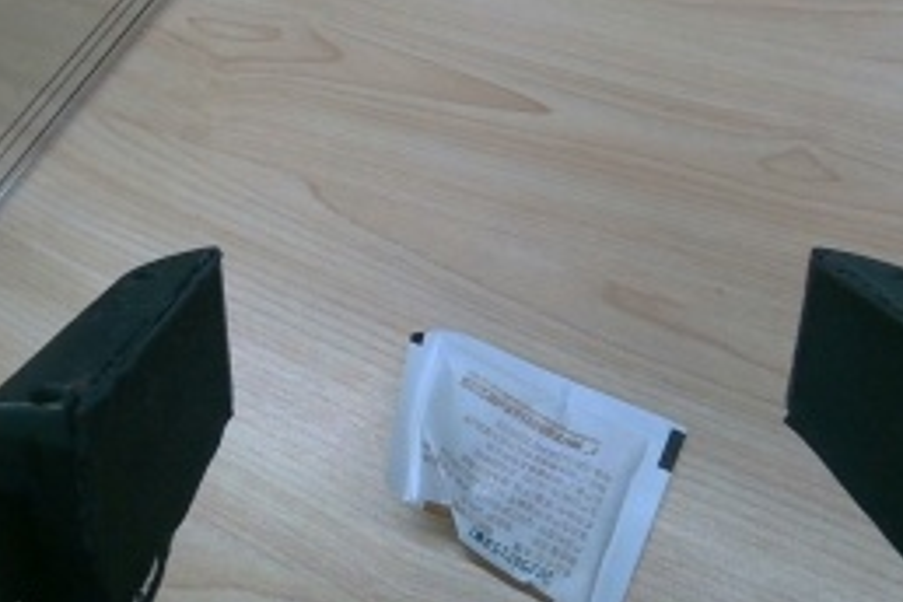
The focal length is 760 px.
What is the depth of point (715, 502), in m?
0.17
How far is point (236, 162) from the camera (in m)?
0.23
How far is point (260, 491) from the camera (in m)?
0.18
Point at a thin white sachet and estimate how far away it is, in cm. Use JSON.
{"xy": [523, 449], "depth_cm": 17.4}
